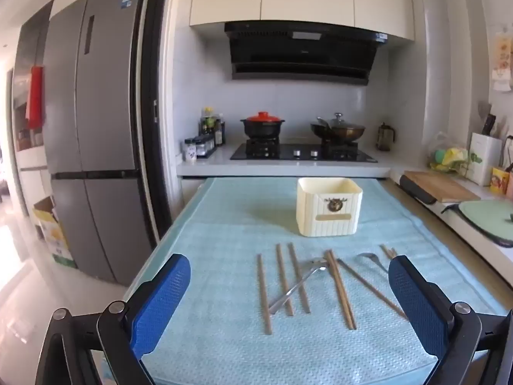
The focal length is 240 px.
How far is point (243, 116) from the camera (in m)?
1.510
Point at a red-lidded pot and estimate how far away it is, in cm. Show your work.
Pixel: (263, 126)
Endpoints: (244, 125), (280, 125)
Apparent size = 280 − 244 = 36 px
Real size ≈ 20.0 cm
Distance from the camera = focal length × real size / apparent size = 240 × 20.0 / 36 = 133.3 cm
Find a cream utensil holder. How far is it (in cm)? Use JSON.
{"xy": [327, 202], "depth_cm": 58.3}
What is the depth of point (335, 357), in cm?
28.4
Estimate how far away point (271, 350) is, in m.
0.298
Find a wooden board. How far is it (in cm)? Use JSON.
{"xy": [438, 185], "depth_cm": 79.8}
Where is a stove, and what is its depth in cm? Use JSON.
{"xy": [256, 148], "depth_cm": 125.3}
